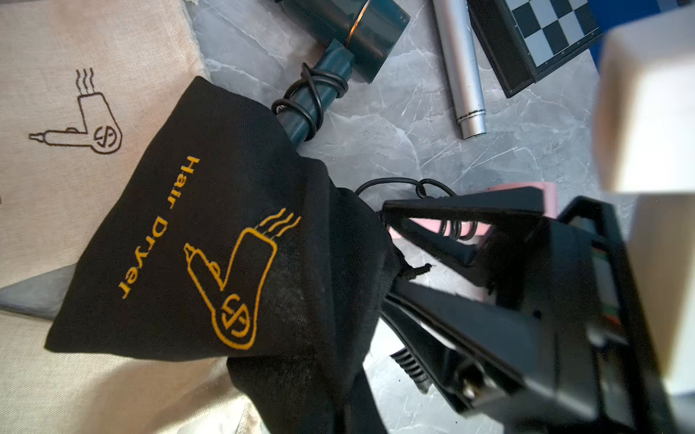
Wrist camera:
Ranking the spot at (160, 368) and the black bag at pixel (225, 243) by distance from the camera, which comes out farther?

The spot at (160, 368) is further away.

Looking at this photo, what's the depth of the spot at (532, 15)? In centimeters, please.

It's 30.9 cm away.

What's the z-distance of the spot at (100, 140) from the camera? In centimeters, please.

The depth is 21.0 cm.

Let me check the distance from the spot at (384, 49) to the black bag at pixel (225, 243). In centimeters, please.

Best guess: 21.4 cm.

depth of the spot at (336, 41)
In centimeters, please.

Looks like 23.1 cm.

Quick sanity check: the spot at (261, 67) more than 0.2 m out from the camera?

Yes

